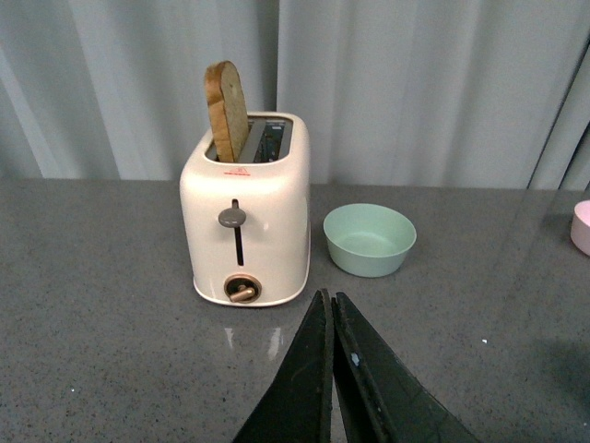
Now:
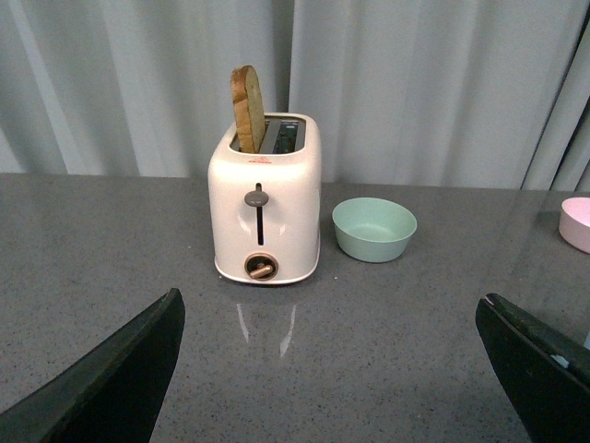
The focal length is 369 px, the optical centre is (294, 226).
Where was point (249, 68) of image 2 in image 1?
[226, 65]
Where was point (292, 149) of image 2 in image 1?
[276, 156]
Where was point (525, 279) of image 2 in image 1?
[535, 294]
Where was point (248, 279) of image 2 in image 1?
[228, 301]
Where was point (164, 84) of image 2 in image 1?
[141, 81]
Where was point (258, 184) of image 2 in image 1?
[235, 200]
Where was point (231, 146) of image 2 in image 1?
[207, 154]
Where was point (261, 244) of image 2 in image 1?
[241, 264]
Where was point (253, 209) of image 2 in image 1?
[230, 228]
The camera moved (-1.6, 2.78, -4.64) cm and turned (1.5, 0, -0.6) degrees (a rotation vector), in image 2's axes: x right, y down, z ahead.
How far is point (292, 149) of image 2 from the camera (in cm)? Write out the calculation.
Match in image 1: (276, 156)
Lens distortion: small
Corrected for the turn = (276, 156) rotated by (-1.5, 0, 0.6) degrees = (277, 166)
Disparity in y = 166 - 149 = 17 px
Pixels from centre = 166 - 226 = -60 px
Depth = (focal length · move down - pixels from centre · move ahead) / disparity = (369 · 2.78 - (-60) · (-4.64)) / 17 = (1025.82 - 278.4) / 17 = 747.42 / 17 = 44.0 cm
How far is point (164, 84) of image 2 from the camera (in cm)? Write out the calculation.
Match in image 1: (141, 81)
Lens distortion: small
Corrected for the turn = (141, 81) rotated by (-1.5, 0, 0.6) degrees = (144, 90)
Disparity in x = 144 - 164 = -20 px
Pixels from centre = 144 - 294 = -150 px
Depth = (focal length · move right - pixels from centre · move ahead) / disparity = (369 · (-1.6) - (-150) · (-4.64)) / (-20) = (-590.4 - 696) / (-20) = -1286.4 / (-20) = 64.3 cm
